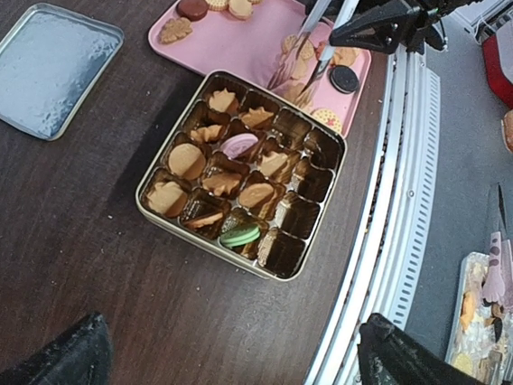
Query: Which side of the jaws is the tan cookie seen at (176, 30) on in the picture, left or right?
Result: left
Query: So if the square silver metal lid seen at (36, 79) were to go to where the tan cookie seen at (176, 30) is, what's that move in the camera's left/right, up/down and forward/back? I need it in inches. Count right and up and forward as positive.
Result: (+7, +3, +2)
